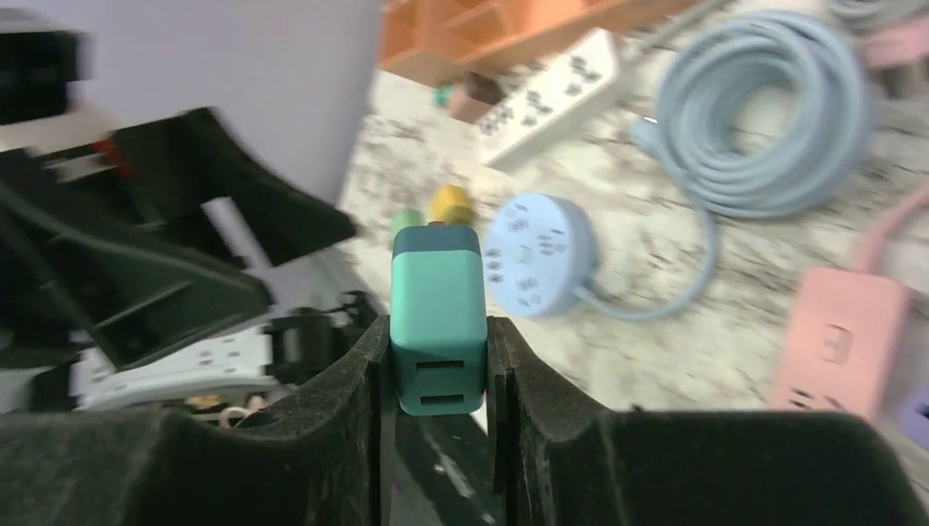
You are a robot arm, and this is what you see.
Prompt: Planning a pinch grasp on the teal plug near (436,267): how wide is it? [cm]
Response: 2.5

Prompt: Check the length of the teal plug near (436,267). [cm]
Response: 5.6

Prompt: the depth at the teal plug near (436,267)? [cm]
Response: 13.6

